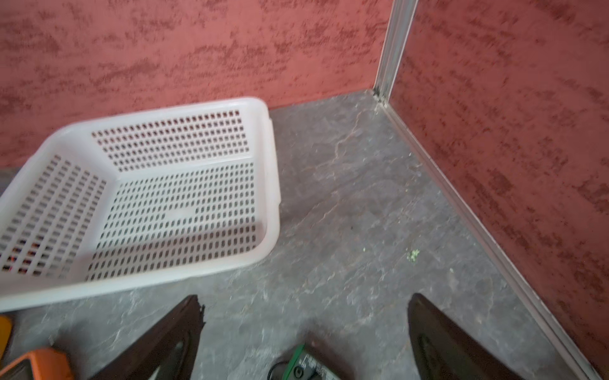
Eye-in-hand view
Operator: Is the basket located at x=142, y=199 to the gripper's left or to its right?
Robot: left
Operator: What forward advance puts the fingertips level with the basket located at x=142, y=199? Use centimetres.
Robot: 26.7
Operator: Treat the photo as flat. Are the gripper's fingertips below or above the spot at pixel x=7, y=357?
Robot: above
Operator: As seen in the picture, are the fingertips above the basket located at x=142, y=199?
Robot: no
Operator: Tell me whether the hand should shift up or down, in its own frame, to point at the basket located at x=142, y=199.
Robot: down
